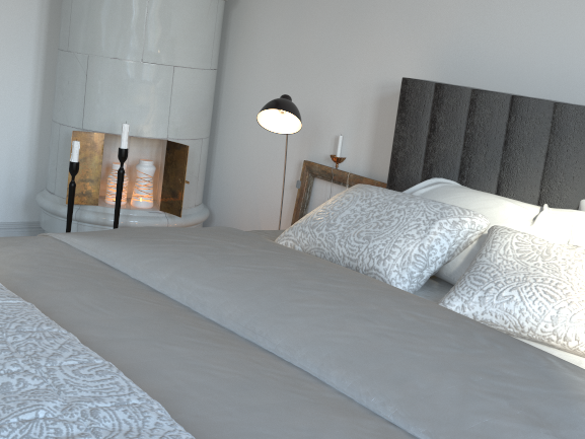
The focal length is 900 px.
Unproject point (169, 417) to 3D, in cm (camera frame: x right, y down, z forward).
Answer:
(-17, 27, 126)

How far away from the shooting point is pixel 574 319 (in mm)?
1900

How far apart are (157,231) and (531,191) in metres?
1.15

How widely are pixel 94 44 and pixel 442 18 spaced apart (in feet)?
4.88

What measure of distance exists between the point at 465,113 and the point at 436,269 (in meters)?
0.86

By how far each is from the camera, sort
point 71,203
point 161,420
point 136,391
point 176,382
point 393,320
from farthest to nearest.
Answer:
point 71,203 → point 393,320 → point 176,382 → point 136,391 → point 161,420

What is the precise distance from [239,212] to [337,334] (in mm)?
2637

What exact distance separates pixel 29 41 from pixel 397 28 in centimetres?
183

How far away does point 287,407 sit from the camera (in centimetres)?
143

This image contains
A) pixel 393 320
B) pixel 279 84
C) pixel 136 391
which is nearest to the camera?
pixel 136 391

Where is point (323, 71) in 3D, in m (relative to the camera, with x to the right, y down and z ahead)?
(0.13, -0.62, 3.77)

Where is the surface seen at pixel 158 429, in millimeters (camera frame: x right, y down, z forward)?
(-173, 272, 1192)

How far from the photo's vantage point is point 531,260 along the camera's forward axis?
2076 mm

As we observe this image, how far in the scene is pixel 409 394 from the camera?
1471 millimetres

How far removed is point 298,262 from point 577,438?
2.74ft

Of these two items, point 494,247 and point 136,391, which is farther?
point 494,247

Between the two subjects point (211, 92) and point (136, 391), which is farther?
point (211, 92)

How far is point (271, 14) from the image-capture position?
405 cm

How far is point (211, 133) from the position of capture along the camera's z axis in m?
4.45

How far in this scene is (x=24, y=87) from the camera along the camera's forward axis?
430 cm

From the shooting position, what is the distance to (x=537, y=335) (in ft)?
6.40

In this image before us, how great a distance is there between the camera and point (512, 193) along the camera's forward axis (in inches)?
110

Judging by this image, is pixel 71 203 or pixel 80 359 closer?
pixel 80 359
